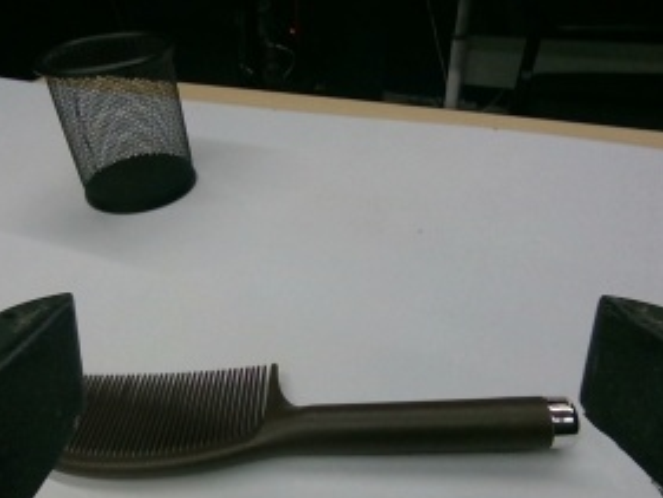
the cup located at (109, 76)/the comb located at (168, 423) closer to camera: The comb.
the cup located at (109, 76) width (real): 73 millimetres.
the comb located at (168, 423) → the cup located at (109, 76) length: 205 millimetres.
